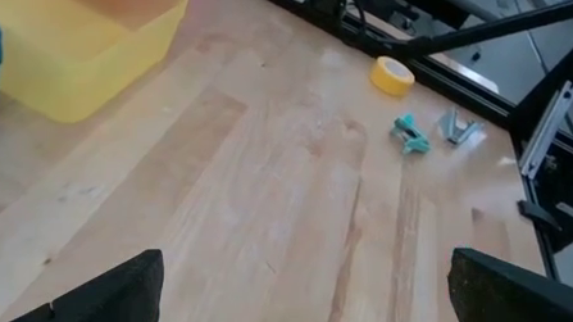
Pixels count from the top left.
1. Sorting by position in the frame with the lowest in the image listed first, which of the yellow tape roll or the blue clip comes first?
the blue clip
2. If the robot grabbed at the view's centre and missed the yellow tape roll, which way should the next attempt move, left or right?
right
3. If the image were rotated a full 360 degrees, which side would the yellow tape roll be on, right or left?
right
